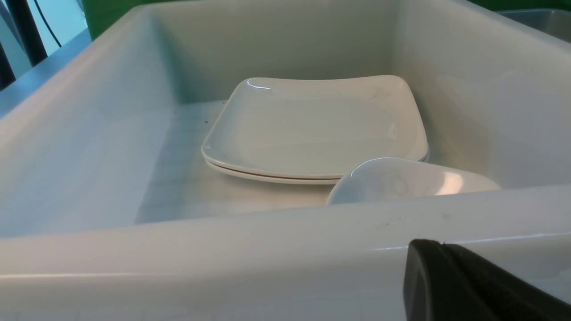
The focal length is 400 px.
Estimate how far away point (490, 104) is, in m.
0.369
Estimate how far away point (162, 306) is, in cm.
15.5
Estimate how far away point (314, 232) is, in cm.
16.2
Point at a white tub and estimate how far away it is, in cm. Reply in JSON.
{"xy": [104, 167], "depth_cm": 35.6}
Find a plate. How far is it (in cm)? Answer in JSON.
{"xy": [300, 128], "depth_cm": 48.5}
